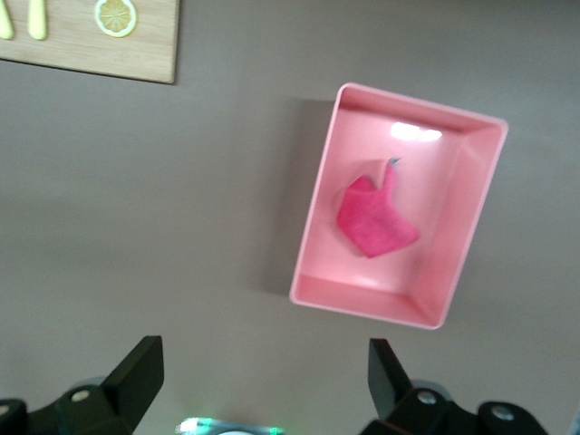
Between the point at column 265, row 100 and the point at column 439, row 383, what's closest to the camera? The point at column 265, row 100.
Tell me the distance between the camera and the point at column 496, row 199. Answer in cm. No need to be exact. 60 cm.
Depth reading at the point at column 70, row 167? Answer in cm. No need to be exact. 57 cm.
Range to the point at column 319, row 222? Answer in cm. No need to be exact. 60 cm.
What is the depth value of the point at column 326, row 288? Answer in cm. No need to be exact. 58 cm.
Where along the depth axis is the point at column 531, row 163, counting from the camera? Answer in cm. No need to be exact. 59 cm.
